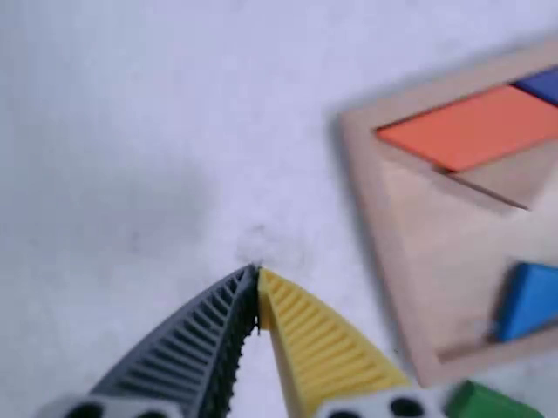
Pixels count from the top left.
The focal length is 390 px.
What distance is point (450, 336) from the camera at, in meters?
0.167 m
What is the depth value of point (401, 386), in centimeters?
8.3 cm
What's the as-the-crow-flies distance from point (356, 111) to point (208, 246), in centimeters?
8.0 cm
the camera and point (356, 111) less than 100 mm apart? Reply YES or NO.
NO
